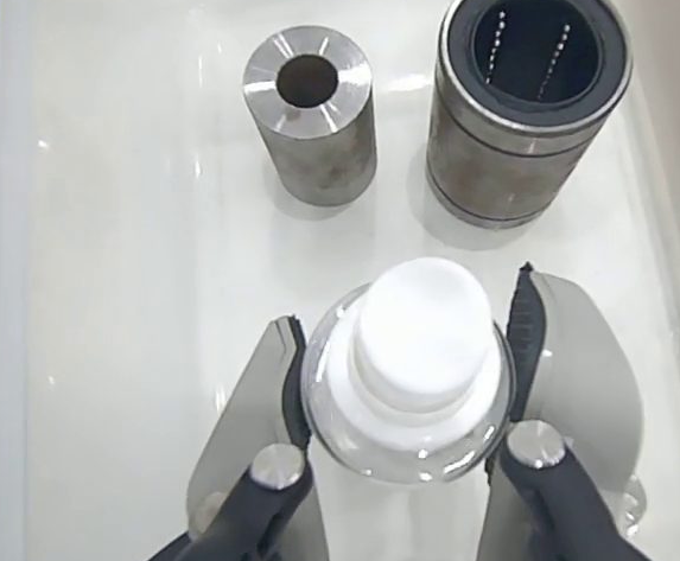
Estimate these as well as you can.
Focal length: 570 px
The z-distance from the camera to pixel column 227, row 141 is 9 inches.
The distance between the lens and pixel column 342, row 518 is 7 inches.
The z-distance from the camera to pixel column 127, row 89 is 9 inches.
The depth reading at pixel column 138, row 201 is 9 inches.
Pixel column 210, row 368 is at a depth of 8 inches.
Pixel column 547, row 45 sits 6 inches from the camera.
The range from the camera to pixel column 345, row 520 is 7 inches.
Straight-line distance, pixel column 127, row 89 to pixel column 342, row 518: 7 inches.
